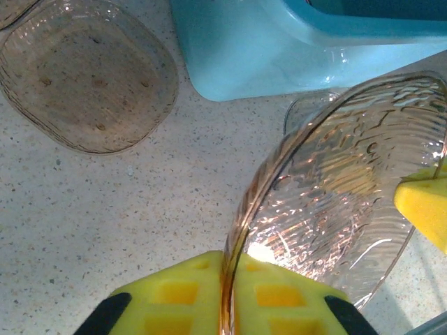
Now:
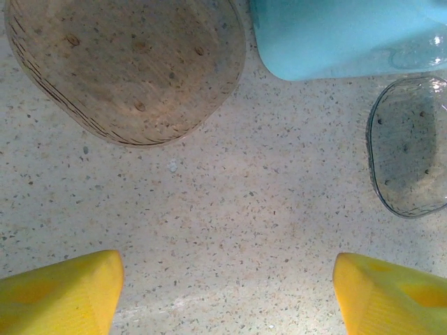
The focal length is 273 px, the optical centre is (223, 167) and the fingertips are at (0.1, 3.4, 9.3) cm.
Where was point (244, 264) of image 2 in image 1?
[196, 248]
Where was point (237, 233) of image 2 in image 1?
[187, 222]
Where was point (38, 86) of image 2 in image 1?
[21, 114]
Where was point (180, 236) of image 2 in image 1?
[140, 227]
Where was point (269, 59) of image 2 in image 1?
[199, 86]
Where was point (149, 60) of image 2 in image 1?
[106, 92]
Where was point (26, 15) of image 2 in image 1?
[11, 65]
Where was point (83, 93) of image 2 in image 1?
[55, 119]
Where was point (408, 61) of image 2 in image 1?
[304, 79]
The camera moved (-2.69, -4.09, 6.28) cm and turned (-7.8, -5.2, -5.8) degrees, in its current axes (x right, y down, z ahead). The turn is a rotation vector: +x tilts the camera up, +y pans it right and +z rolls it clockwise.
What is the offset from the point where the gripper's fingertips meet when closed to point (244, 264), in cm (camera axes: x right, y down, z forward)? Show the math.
In image 1: (196, 248)
Lens distortion: small
With the camera's turn undone = (196, 248) rotated by (7.8, 5.2, 5.8) degrees = (215, 207)
Parallax in y = 207 - 264 = -57 px
Pixels from centre = 207 - 167 = 40 px
Depth = (focal length × move down - pixels from centre × move ahead) / parallax = (273 × (-4.09) - 40 × 6.28) / (-57) = (-1116.57 - 251.2) / (-57) = -1367.77 / (-57) = 24.0 cm
Right of the camera = (x - centre x) × depth / focal length = (244 - 223) × 24.0 / 273 = 1.8 cm
Down from the camera = (y - centre y) × depth / focal length = (264 - 167) × 24.0 / 273 = 8.5 cm
From the fingertips = (right, down, depth) - fingertips = (1.8, 8.5, 24.0) - (0.1, 3.4, 9.3) = (1.7, 5.1, 14.7) cm
Between the fingers? no
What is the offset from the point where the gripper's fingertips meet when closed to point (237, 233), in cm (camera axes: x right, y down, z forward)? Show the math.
In image 1: (187, 222)
Lens distortion: small
With the camera's turn undone = (187, 222) rotated by (7.8, 5.2, 5.8) degrees = (209, 181)
Parallax in y = 181 - 233 = -52 px
Pixels from centre = 181 - 167 = 14 px
Depth = (focal length × move down - pixels from centre × move ahead) / parallax = (273 × (-4.09) - 14 × 6.28) / (-52) = (-1116.57 - 87.92) / (-52) = -1204.49 / (-52) = 23.2 cm
Right of the camera = (x - centre x) × depth / focal length = (237 - 223) × 23.2 / 273 = 1.2 cm
Down from the camera = (y - centre y) × depth / focal length = (233 - 167) × 23.2 / 273 = 5.6 cm
From the fingertips = (right, down, depth) - fingertips = (1.2, 5.6, 23.2) - (0.1, 3.4, 9.3) = (1.1, 2.2, 13.9) cm
Between the fingers? no
